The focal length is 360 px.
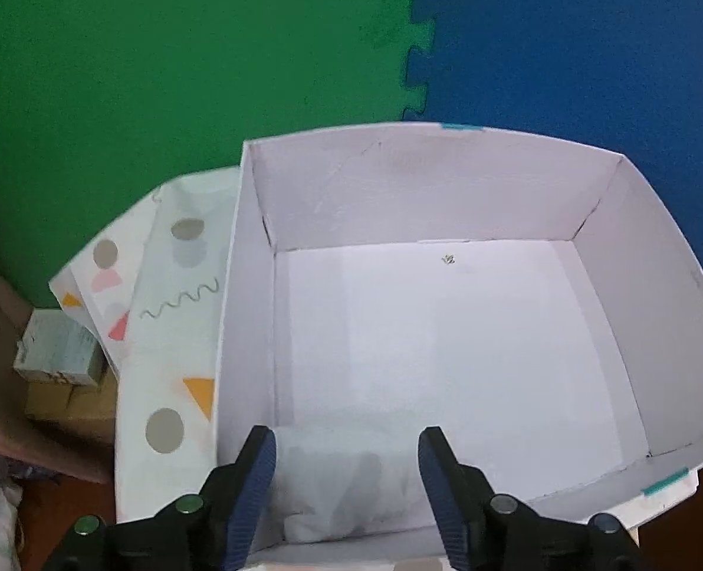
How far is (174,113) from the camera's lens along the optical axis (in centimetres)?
31.7

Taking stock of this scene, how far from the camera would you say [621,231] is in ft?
0.773

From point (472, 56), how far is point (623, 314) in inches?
10.99

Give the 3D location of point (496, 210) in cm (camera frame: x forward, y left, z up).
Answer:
(27.1, -11.5, 6.3)

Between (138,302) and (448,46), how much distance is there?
14.45 inches

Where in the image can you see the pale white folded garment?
(345,484)

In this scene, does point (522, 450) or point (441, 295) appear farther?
point (441, 295)

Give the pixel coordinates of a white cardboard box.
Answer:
[664, 307]

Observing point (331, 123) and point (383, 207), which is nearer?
point (383, 207)

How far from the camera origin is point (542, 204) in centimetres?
26.5

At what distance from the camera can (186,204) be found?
1.055ft

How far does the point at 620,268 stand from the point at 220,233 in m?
0.343

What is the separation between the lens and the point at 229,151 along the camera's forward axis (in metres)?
0.365

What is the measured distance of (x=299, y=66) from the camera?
11.96 inches

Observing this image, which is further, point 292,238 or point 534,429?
point 292,238

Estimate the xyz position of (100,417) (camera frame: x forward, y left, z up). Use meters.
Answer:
(0.421, 0.379, -0.184)

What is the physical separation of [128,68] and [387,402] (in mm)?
387

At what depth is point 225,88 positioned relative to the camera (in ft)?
1.010

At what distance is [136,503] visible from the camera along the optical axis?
0.584 feet
